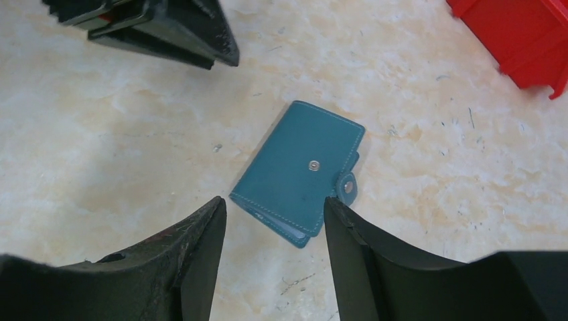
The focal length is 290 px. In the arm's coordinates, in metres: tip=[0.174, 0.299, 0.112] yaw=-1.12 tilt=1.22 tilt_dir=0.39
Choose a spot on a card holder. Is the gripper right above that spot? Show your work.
Card holder: pixel (299, 173)
Where the gripper would land: (259, 226)
Offset right in the picture ≈ 0.028 m
Offset up in the picture ≈ 0.039 m
Picture right, in the arm's axes = (cos(yaw), sin(yaw)) = (cos(-1.12), sin(-1.12)) = (0.436, -0.900)
Picture up, in the arm's axes = (-sin(yaw), cos(yaw)) = (0.900, 0.436)
Move = offset right · picture right + offset up · picture up = 0.028 · (0.436, -0.900) + 0.039 · (0.900, 0.436) = (0.047, -0.008) m
New position = tip + move = (0.174, 0.299) + (0.047, -0.008) = (0.221, 0.291) m
Length of the move = √(0.047² + (-0.008)²) = 0.048 m
Lined up (within 0.02 m)? 0.048 ≥ 0.02, so no
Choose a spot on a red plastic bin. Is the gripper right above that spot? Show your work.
Red plastic bin: pixel (519, 27)
Where the gripper would land: (259, 226)
Offset right in the picture ≈ 0.271 m
Offset up in the picture ≈ 0.211 m
Picture right, in the arm's axes = (cos(yaw), sin(yaw)) = (cos(-1.12), sin(-1.12)) = (0.436, -0.900)
Picture up, in the arm's axes = (-sin(yaw), cos(yaw)) = (0.900, 0.436)
Move = offset right · picture right + offset up · picture up = 0.271 · (0.436, -0.900) + 0.211 · (0.900, 0.436) = (0.308, -0.152) m
New position = tip + move = (0.174, 0.299) + (0.308, -0.152) = (0.482, 0.147) m
Length of the move = √(0.308² + (-0.152)²) = 0.343 m
Lined up (within 0.02 m)? 0.343 ≥ 0.02, so no
